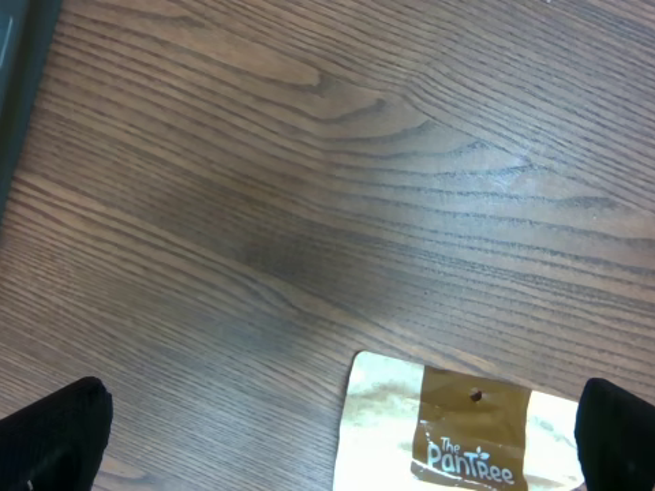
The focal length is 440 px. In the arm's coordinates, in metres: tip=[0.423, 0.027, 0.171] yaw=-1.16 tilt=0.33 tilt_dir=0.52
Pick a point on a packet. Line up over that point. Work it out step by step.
Packet: pixel (442, 428)
Spot straight below the gripper: (346, 265)
Error right in the image ≈ 0.062 m
Error up in the image ≈ -0.105 m
Image right, in the arm's axes = (cos(yaw), sin(yaw)) = (cos(-1.16), sin(-1.16)) = (0.399, -0.917)
Image up, in the arm's axes = (-sin(yaw), cos(yaw)) = (0.917, 0.399)
Move = error right · image right + error up · image up = 0.062 · (0.399, -0.917) + (-0.105) · (0.917, 0.399) = (-0.072, -0.099) m
Goal = tip + move = (0.423, 0.027) + (-0.072, -0.099) = (0.351, -0.072) m
Length of the move = √((-0.072)² + (-0.099)²) = 0.122 m
Lined up before moving (within 0.02 m)? 0.122 ≥ 0.02, so no
